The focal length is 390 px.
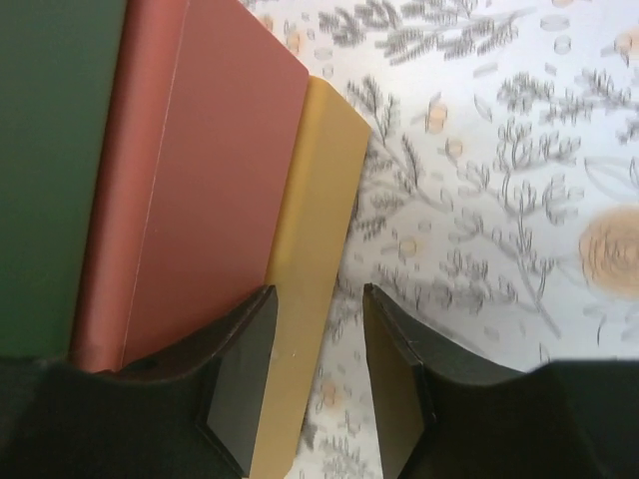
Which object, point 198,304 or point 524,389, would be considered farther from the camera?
point 198,304

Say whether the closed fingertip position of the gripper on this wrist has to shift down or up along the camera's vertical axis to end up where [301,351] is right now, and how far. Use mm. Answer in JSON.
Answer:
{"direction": "down", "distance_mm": 34}

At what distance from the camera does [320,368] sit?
22.7 cm

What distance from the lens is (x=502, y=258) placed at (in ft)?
0.62

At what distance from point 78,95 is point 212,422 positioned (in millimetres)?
73

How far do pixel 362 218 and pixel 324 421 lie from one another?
11.9 cm

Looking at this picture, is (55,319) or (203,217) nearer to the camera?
(55,319)

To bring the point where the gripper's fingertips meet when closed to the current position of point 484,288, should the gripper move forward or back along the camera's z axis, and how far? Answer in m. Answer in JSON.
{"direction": "forward", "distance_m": 0.042}

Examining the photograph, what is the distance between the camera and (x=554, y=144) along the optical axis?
7.05 inches

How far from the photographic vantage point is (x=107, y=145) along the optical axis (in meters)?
0.09

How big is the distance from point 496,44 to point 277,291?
15.9cm

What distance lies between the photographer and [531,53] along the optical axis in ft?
0.60

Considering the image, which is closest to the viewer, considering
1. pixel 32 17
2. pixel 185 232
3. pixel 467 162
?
pixel 32 17

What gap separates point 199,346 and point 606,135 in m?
0.19

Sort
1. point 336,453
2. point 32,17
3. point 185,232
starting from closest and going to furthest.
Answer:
point 32,17 → point 185,232 → point 336,453

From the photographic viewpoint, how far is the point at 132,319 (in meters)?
0.10

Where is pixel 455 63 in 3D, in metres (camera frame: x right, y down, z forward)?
(0.069, -0.091, 0.197)

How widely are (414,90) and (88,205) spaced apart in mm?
171

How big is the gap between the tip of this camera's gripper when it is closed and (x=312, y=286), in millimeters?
36

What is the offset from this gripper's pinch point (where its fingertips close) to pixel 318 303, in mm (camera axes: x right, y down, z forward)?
(0, 11, 47)

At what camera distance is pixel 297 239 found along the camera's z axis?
0.16 meters

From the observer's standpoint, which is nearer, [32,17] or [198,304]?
[32,17]

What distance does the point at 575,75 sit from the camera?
176 mm

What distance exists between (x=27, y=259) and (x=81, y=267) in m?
0.01

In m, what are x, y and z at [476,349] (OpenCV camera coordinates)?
(0.078, 0.052, 0.193)

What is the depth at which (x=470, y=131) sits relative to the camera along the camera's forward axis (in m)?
0.19

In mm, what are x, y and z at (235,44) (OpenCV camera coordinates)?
(-24, -56, 109)
